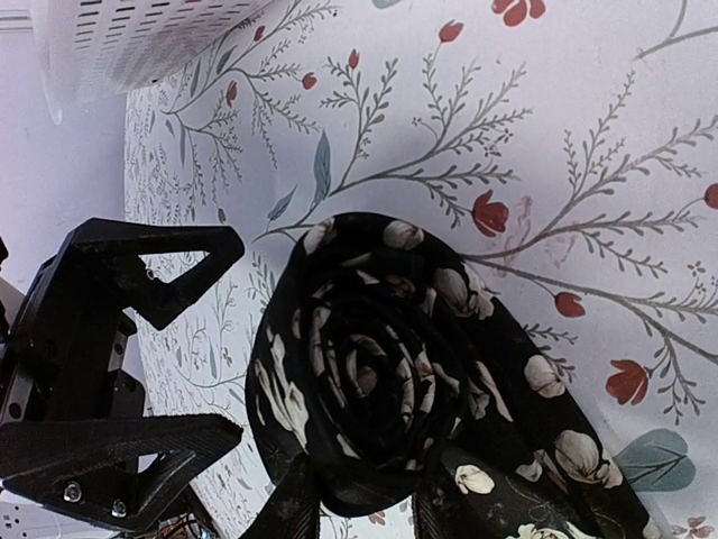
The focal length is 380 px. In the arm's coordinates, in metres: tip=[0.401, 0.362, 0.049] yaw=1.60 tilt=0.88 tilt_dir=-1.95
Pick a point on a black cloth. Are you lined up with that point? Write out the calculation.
Black cloth: at (397, 384)
Going straight down, the gripper lands at: (444, 417)
Gap right in the image ~ 0.004 m
Gap up in the image ~ 0.023 m
Image right, in the arm's axes = (cos(yaw), sin(yaw)) = (cos(1.60), sin(1.60)) = (-0.029, 1.000)
Image up, in the arm's axes = (-sin(yaw), cos(yaw)) = (-1.000, -0.029)
Move = gap right * image right + gap up * image up = 0.004 * (-0.029, 1.000) + 0.023 * (-1.000, -0.029) = (-0.023, 0.003) m
New position = tip + move = (0.401, 0.362) + (-0.023, 0.003) = (0.378, 0.365) m
Distance to move = sqrt((-0.023)**2 + 0.003**2) = 0.023 m
Lined up (within 0.02 m)? 0.023 >= 0.02, so no
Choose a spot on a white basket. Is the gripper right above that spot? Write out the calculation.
White basket: at (103, 47)
Going straight down, the gripper lands at: (444, 417)
Gap right in the image ~ -0.123 m
Gap up in the image ~ 0.153 m
Image right, in the arm's axes = (cos(yaw), sin(yaw)) = (cos(1.60), sin(1.60)) = (-0.029, 1.000)
Image up, in the arm's axes = (-sin(yaw), cos(yaw)) = (-1.000, -0.029)
Move = gap right * image right + gap up * image up = -0.123 * (-0.029, 1.000) + 0.153 * (-1.000, -0.029) = (-0.149, -0.127) m
New position = tip + move = (0.401, 0.362) + (-0.149, -0.127) = (0.252, 0.235) m
Distance to move = sqrt((-0.149)**2 + (-0.127)**2) = 0.196 m
Lined up (within 0.02 m)? 0.196 >= 0.02, so no
